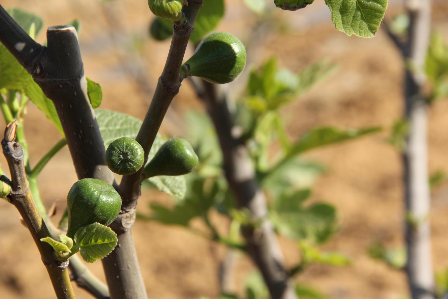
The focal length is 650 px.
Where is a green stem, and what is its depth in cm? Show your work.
Pixel: (47, 158)
Opposite edges: (29, 177), (64, 139)
Span in the image = √((64 − 29)² + (177 − 139)²) = 52 px
Real span ≈ 3.3 cm
Distance from the camera = focal length × real span ÷ span in the image = 650 × 3.3 ÷ 52 = 41.2 cm
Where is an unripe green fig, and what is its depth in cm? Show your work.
Pixel: (216, 59)
Opposite edges: (180, 73), (245, 48)
Span in the image = √((245 − 180)² + (73 − 48)²) = 70 px
Real span ≈ 3.9 cm
Distance from the camera = focal length × real span ÷ span in the image = 650 × 3.9 ÷ 70 = 36.2 cm
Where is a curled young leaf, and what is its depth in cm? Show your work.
Pixel: (95, 241)
Opposite edges: (76, 245), (116, 237)
Span in the image = √((116 − 76)² + (245 − 237)²) = 41 px
Real span ≈ 2.2 cm
Distance from the camera = focal length × real span ÷ span in the image = 650 × 2.2 ÷ 41 = 34.9 cm
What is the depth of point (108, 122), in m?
0.424
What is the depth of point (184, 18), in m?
0.320
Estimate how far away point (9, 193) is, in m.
0.330
